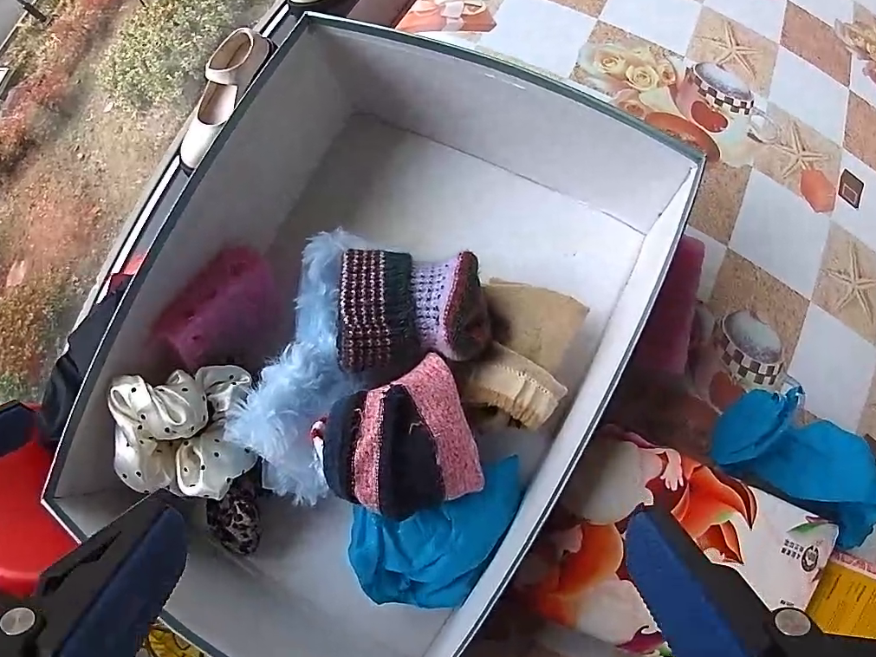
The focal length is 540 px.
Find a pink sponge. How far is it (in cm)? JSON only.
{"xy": [223, 315], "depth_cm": 25.8}
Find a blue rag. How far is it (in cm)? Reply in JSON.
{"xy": [824, 467], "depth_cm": 20.0}
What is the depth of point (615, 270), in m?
0.28
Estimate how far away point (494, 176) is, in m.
0.30
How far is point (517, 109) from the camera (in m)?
0.23
